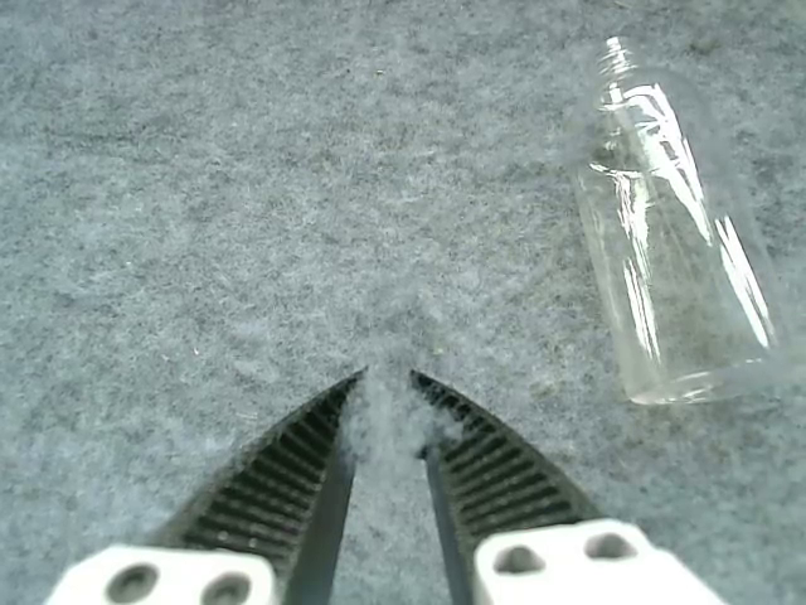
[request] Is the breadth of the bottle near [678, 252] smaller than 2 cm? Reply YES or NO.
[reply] NO
